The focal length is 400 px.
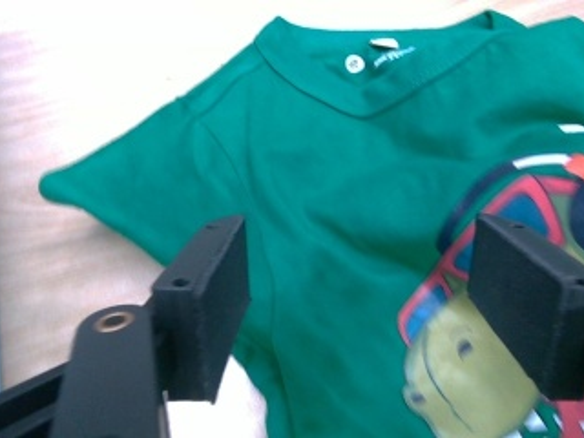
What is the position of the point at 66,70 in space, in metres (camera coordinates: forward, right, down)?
(0.224, -0.123, -0.081)

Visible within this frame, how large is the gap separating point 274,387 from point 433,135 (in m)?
0.130

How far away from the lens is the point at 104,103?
21.2 centimetres

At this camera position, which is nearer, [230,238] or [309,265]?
[230,238]

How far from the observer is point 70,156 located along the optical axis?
195 mm

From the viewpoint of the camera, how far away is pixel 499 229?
0.081 m

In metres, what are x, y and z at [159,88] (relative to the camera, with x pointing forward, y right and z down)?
(0.216, -0.070, -0.070)

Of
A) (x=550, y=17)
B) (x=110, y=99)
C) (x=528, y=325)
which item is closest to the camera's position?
(x=528, y=325)

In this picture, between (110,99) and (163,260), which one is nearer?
(163,260)

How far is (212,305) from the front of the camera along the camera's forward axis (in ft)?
0.245

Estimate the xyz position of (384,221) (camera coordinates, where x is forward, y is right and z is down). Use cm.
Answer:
(16.3, 3.9, 0.1)

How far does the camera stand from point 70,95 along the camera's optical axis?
0.214m

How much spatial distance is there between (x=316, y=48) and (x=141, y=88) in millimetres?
98

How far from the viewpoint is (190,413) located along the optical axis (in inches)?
5.48

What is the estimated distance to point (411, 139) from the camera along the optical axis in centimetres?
18.5

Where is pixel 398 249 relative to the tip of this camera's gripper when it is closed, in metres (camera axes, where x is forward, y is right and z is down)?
(0.046, 0.026, 0.005)

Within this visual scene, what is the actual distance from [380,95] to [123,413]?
185 mm

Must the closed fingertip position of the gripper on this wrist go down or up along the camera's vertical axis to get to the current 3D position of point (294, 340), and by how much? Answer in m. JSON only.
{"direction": "down", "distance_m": 0.035}

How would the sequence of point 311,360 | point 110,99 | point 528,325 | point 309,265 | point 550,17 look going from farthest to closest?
1. point 550,17
2. point 110,99
3. point 309,265
4. point 311,360
5. point 528,325

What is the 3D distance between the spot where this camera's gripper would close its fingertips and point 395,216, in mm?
58

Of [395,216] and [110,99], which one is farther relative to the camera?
[110,99]

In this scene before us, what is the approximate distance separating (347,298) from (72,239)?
118 mm

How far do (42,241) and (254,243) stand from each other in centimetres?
9.0

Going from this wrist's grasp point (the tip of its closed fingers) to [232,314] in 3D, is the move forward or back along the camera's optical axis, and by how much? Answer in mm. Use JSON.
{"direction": "back", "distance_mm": 26}

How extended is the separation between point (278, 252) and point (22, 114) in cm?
15.4

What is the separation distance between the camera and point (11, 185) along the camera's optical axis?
187 mm

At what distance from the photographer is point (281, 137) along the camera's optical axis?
194mm
